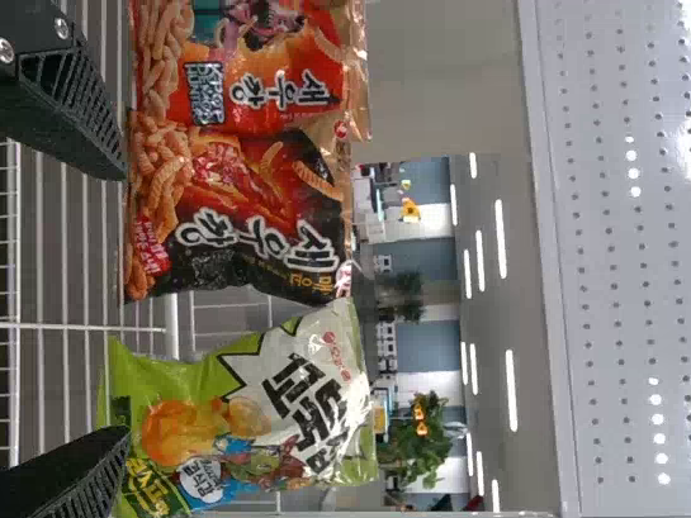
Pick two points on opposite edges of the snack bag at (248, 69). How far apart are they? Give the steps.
True span ≈ 20.0 cm
Endpoints: (135, 69), (364, 69)
Span in the image = 364 − 135 = 229 px
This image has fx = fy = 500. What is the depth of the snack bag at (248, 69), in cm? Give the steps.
Depth = focal length × true span / span in the image = 500 × 20.0 / 229 = 43.7 cm
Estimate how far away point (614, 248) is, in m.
0.42
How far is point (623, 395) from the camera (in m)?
0.41
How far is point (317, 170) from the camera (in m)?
0.40
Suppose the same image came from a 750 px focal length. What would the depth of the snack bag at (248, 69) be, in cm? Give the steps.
Depth = focal length × true span / span in the image = 750 × 20.0 / 229 = 65.5 cm
